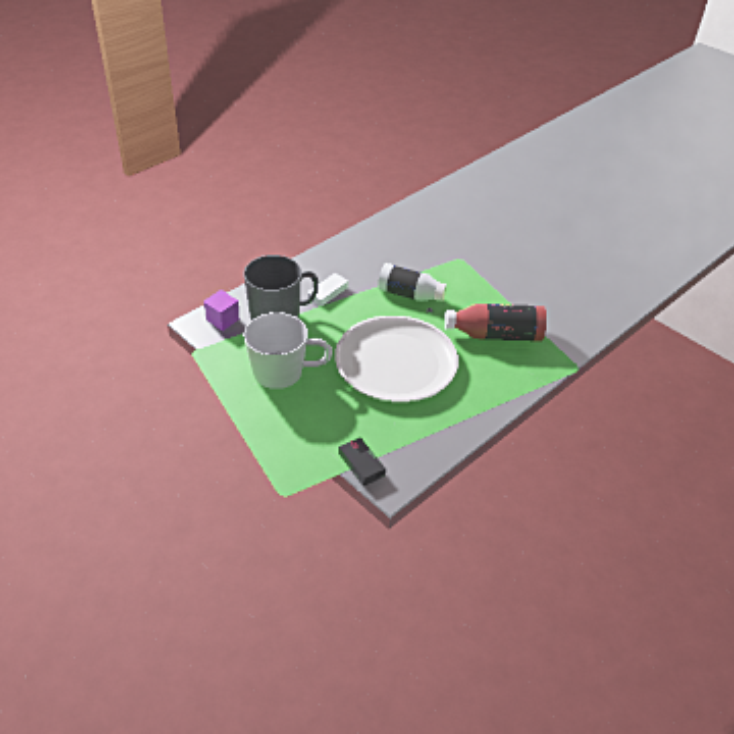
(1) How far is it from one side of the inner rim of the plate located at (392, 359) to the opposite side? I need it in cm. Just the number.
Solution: 18
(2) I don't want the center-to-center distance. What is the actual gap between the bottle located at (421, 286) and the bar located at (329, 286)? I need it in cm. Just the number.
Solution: 5
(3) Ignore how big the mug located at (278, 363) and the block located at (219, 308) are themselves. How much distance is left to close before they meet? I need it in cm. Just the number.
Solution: 9
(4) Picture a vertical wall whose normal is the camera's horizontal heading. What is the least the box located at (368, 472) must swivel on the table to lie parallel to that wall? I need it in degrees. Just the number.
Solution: 58
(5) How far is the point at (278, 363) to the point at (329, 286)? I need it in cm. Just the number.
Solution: 25
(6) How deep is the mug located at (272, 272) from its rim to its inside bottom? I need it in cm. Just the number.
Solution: 10
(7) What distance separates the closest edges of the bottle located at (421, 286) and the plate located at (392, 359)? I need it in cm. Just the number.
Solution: 5
